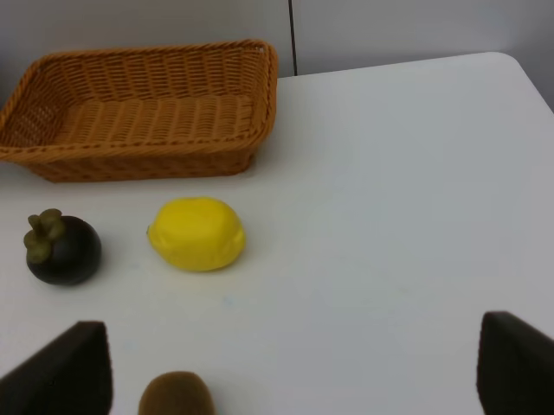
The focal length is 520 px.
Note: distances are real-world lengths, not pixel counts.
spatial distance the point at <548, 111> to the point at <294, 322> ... 37.7 centimeters
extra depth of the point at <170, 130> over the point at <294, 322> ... 18.1 centimeters
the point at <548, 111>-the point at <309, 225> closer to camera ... the point at <309, 225>
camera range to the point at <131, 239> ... 50.5 centimeters
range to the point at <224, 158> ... 51.8 centimeters
